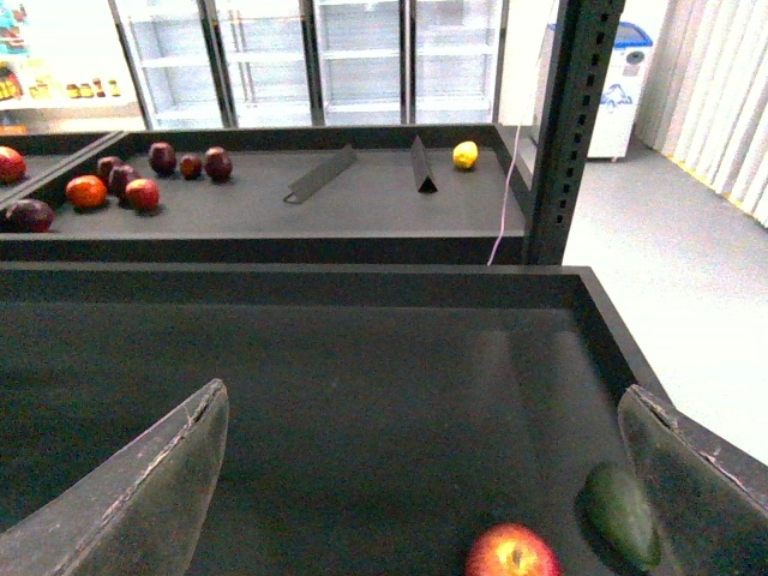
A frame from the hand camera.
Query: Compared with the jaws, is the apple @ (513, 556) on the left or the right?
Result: right
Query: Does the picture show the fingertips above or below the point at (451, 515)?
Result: above
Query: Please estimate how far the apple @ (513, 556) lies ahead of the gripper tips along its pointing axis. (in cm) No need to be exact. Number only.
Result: 16
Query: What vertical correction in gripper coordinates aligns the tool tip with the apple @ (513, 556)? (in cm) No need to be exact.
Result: 33 down
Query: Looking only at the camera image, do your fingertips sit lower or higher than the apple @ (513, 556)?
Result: higher
